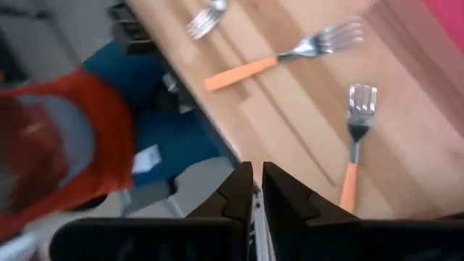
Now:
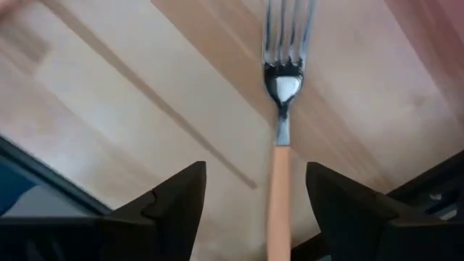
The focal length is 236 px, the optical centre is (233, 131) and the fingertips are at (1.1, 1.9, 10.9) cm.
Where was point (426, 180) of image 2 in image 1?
out of view
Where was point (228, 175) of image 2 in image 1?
[320, 175]
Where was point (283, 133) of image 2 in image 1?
[355, 156]
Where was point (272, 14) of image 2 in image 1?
[355, 92]
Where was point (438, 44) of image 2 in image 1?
out of view
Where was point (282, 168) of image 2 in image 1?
[352, 177]
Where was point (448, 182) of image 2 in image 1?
out of view
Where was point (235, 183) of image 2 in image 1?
[323, 181]
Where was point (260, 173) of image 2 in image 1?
[338, 178]
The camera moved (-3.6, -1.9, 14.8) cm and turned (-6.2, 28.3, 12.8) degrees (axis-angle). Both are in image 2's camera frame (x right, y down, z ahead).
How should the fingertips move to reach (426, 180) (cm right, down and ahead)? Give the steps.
Match in image 1: out of view, so can't triangulate
Depth by eye ≈ 15.9 cm
Right of the camera ≈ 13.2 cm
Down from the camera ≈ 3.3 cm
Offset = (right, down, depth) − fingertips = (13.2, 3.3, 15.9) − (1.1, 1.9, 10.9) = (12.1, 1.4, 5.0) cm
Would the fingertips close on that exact spot? no
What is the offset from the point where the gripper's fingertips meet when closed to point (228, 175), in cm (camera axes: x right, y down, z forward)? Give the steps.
Match in image 1: (320, 175)
Lens distortion: small
With the camera's turn undone = (320, 175) rotated by (6.2, -28.3, -12.8) degrees = (204, 141)
Parallax in y = 141 − 175 = -34 px
Pixels from centre = 141 − 131 = 10 px
Depth = (focal length × move down − pixels from centre × move ahead) ÷ parallax = (236 × (-1.9) − 10 × 14.8) ÷ (-34) = (-448.4 − 148) ÷ (-34) = -596.4 ÷ (-34) = 17.5 cm
Right of the camera = (x − centre x) × depth ÷ focal length = (228 − 233) × 17.5 ÷ 236 = -0.4 cm
Down from the camera = (y − centre y) × depth ÷ focal length = (175 − 131) × 17.5 ÷ 236 = 3.3 cm
Offset = (right, down, depth) − fingertips = (-0.4, 3.3, 17.5) − (1.1, 1.9, 10.9) = (-1.5, 1.4, 6.6) cm
Would the fingertips close on that exact spot? no
